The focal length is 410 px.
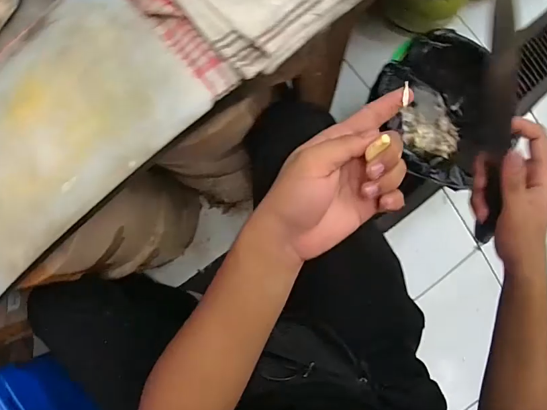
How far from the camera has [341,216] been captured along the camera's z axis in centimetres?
32.9

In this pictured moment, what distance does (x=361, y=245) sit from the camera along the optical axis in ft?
1.76

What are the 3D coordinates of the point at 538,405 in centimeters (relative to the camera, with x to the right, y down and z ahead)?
(28.0, 19.7, 32.0)

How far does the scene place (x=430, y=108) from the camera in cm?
94.6

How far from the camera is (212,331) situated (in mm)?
330

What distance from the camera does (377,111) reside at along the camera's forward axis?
0.32 metres

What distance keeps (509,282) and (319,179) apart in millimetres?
227

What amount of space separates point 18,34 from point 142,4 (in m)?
0.16

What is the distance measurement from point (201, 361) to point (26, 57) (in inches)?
14.61

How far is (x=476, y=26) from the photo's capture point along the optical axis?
985 millimetres

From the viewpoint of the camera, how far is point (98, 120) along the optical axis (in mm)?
368

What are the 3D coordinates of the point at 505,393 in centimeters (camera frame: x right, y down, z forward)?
(24.5, 18.7, 34.2)

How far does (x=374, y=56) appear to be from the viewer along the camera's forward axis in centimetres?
129.4

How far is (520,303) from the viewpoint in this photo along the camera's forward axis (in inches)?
13.05

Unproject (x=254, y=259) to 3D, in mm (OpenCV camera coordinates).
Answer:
(-15, 43, 324)
